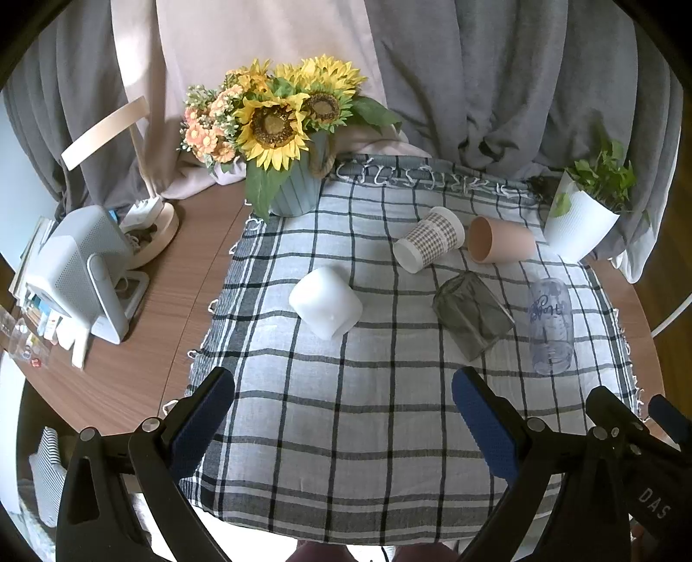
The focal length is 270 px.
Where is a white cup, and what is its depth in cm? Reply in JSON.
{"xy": [328, 305], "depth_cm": 28.2}
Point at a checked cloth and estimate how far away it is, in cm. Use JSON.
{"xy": [347, 442], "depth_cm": 25.0}
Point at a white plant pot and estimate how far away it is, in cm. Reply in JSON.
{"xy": [565, 229], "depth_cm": 35.7}
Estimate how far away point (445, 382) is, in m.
0.283
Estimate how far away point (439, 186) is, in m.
0.496
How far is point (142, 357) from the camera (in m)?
0.306
